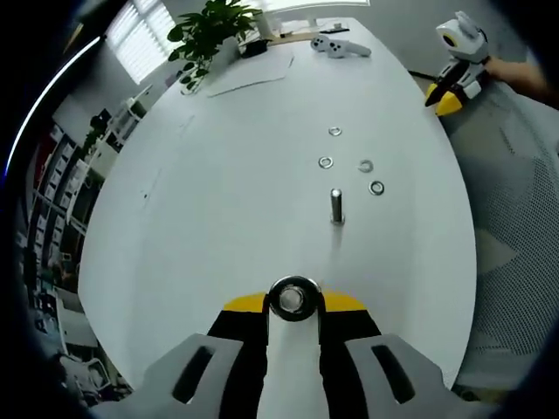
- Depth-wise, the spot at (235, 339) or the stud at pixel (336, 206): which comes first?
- The spot at (235, 339), I think.
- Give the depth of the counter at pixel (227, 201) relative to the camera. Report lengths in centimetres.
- Somewhere near 25.6 centimeters.
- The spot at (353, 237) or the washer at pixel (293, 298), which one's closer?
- The washer at pixel (293, 298) is nearer.
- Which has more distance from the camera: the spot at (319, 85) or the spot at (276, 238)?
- It would be the spot at (319, 85).
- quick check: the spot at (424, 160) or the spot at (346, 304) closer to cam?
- The closer one is the spot at (346, 304).
